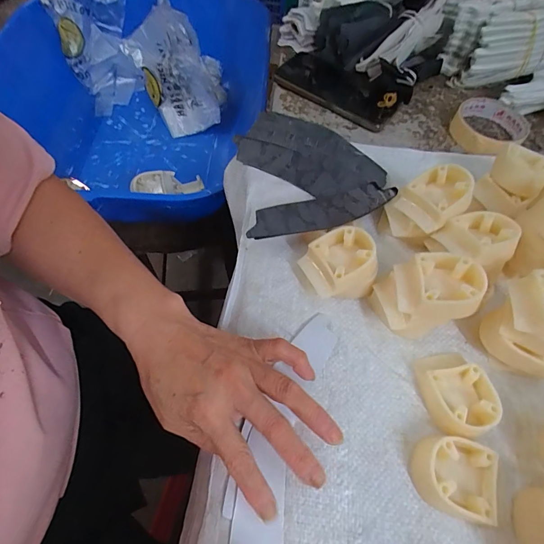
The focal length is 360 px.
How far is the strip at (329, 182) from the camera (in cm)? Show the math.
Endpoints: (236, 137), (397, 192)
Physical size ~ 18.0 cm
Apparent size = sqrt((397 - 236)**2 + (192 - 137)**2) = 170 px
Depth = focal length * physical size / apparent size = 360 * 18.0 / 170 = 38.1 cm
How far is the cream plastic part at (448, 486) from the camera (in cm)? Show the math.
Endpoints: (455, 436), (455, 517)
Physical size ~ 5.5 cm
Apparent size = 517 - 436 = 81 px
Depth = focal length * physical size / apparent size = 360 * 5.5 / 81 = 24.4 cm
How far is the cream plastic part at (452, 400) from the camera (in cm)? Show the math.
Endpoints: (436, 354), (477, 437)
Physical size ~ 7.1 cm
Apparent size = sqrt((477 - 436)**2 + (437 - 354)**2) = 93 px
Depth = focal length * physical size / apparent size = 360 * 7.1 / 93 = 27.5 cm
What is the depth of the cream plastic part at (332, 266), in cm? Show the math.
Endpoints: (297, 262), (377, 262)
Physical size ~ 7.0 cm
Apparent size = 377 - 297 = 80 px
Depth = focal length * physical size / apparent size = 360 * 7.0 / 80 = 31.5 cm
